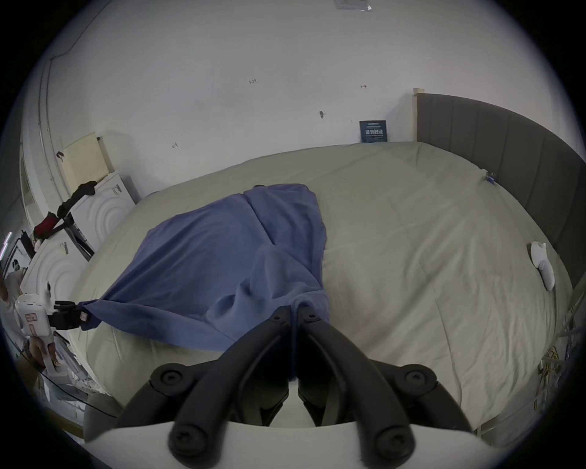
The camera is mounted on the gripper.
What's the distance to the spot at pixel (x=358, y=306) from the camera position? Roughly is fine. 213 mm
Is it the case that the spot at pixel (x=229, y=105) lies farther from the camera than the spot at pixel (x=367, y=317)? (Y/N) Y
Say the depth of the spot at pixel (x=409, y=162). Roughly is fine. 499 mm
How much farther off is the spot at pixel (x=325, y=91) than the spot at pixel (x=183, y=282)? Roughly is fine. 454 mm
Are the camera and the spot at pixel (x=297, y=163) less than 1000 mm apart? (Y/N) Y
Calculate the distance from the spot at pixel (x=409, y=162) to the spot at pixel (x=229, y=105). Roughly is fine. 957 mm
